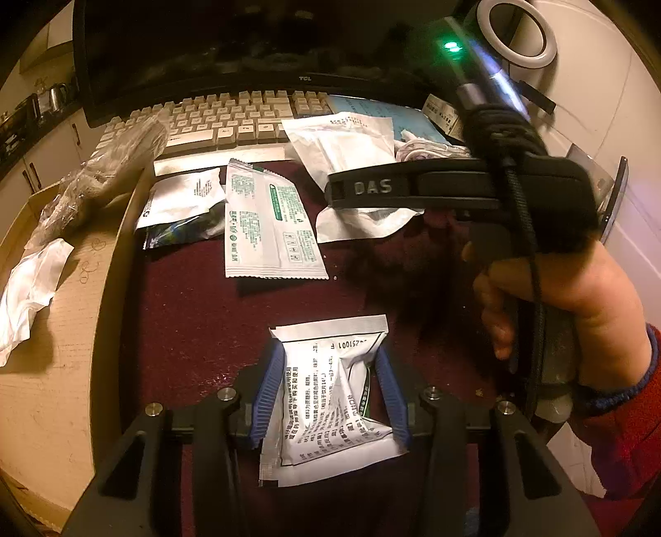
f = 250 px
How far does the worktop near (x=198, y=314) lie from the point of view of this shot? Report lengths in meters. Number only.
0.135

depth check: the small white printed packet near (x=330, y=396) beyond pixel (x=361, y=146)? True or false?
false

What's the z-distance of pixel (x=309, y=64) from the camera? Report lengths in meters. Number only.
0.274

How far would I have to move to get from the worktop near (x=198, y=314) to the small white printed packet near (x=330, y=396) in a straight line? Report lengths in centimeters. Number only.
8.9

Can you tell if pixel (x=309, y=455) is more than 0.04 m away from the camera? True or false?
true

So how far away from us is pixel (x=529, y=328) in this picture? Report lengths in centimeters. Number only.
9.5

